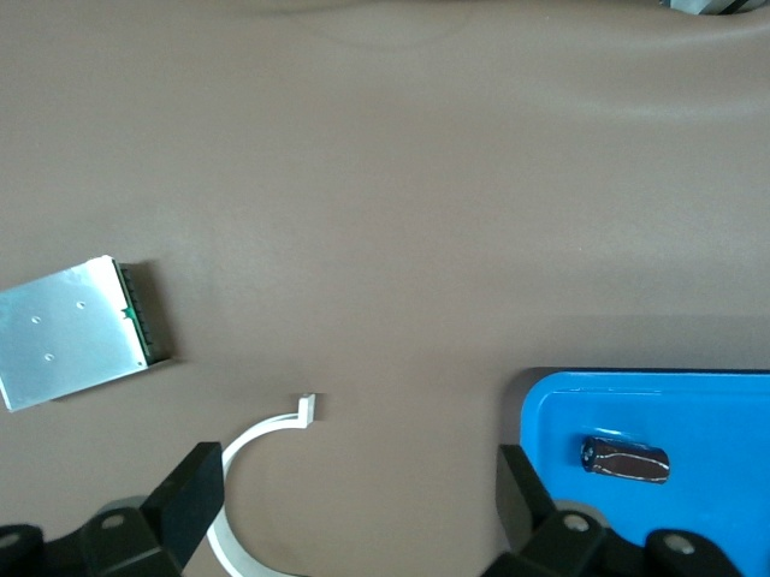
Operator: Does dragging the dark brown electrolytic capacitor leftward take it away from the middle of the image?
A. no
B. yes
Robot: A. no
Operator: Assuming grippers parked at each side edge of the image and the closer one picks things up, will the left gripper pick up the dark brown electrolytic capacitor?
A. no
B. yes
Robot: A. no
